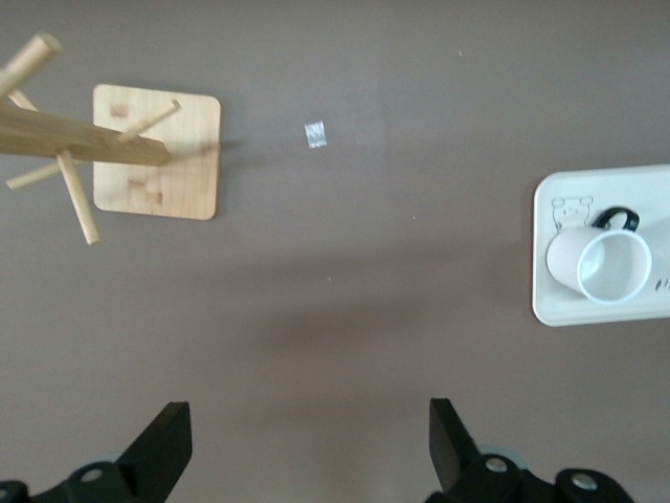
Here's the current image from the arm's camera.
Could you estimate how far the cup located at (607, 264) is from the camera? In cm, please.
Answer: 57.7
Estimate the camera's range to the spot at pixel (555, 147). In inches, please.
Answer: 21.7
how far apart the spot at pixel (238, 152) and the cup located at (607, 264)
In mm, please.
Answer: 542
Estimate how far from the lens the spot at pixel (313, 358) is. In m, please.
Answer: 0.594
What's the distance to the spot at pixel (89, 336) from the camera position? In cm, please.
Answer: 57.7
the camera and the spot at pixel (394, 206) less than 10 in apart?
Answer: no
